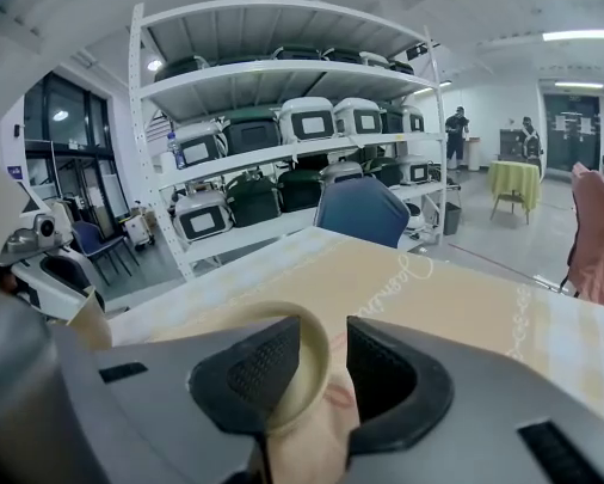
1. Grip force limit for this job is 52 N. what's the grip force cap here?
It's capped at 52 N.
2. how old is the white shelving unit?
Can't tell its age from a photo.
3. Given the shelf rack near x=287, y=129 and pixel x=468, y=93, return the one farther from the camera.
pixel x=468, y=93
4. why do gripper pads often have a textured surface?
The texture adds grip so held parts are less likely to slip.
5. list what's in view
Gripper jaws, a table with a printed covering, a round beige item, chairs, a white shelf unit full of cases, a small table with a yellow-green cloth, and people in the background.
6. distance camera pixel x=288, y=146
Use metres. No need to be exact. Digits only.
0.80
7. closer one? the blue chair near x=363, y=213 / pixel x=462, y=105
blue chair near x=363, y=213
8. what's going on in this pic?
A gripper with dark jaws is over a covered table at a round beige item, in a bright workroom with a tall white shelf of grey and dark green cases behind.
